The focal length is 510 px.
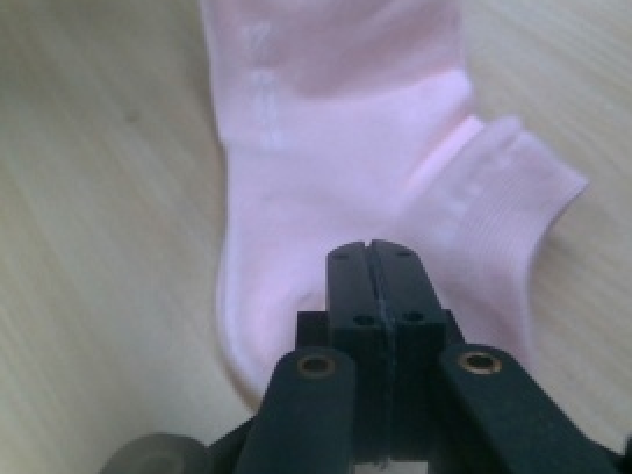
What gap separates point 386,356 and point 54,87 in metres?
0.169

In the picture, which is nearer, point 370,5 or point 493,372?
point 493,372

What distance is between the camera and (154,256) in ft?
0.473

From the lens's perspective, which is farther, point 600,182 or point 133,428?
point 600,182

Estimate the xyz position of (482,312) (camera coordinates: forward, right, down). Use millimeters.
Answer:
(112, 37, 17)

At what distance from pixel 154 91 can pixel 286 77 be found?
0.162ft

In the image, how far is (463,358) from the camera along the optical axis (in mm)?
67

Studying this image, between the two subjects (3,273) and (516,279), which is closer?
(516,279)

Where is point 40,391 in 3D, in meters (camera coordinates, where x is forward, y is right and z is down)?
(0.124, -0.068, 0.038)

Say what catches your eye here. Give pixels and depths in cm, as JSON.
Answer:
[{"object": "flat sock", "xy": [333, 149], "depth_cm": 15.8}]

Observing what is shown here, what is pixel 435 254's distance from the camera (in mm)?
122

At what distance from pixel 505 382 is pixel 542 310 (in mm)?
76

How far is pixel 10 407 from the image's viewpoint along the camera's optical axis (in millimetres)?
122

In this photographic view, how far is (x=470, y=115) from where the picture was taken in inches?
6.44

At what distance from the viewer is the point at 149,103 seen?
178 millimetres

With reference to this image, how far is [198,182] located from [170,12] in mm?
90

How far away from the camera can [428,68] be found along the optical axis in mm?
169

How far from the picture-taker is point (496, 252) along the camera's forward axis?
11.7 centimetres
